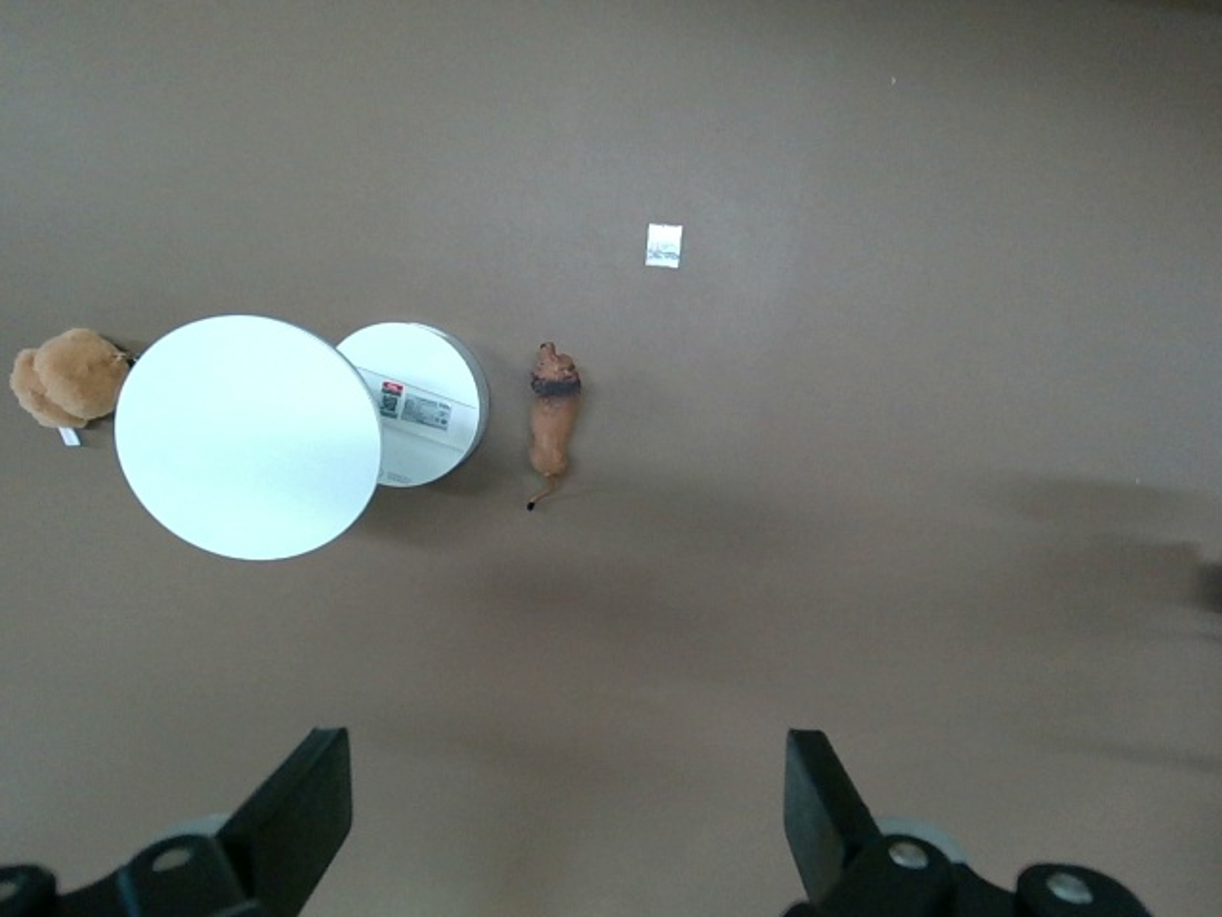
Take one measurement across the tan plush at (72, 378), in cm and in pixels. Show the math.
True span ≈ 5.9 cm
Edges: (55, 338), (90, 419)
Span in pixels = sqrt((90 - 55)^2 + (419 - 338)^2) = 88 px
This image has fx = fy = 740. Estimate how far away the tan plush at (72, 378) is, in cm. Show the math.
Depth = focal length * true span / span in pixels = 740 * 5.9 / 88 = 49.6 cm
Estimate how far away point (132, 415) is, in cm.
32.9
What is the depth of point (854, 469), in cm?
56.4
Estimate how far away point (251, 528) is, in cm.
34.9
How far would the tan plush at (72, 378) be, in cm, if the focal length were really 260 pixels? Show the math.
Depth = focal length * true span / span in pixels = 260 * 5.9 / 88 = 17.4 cm
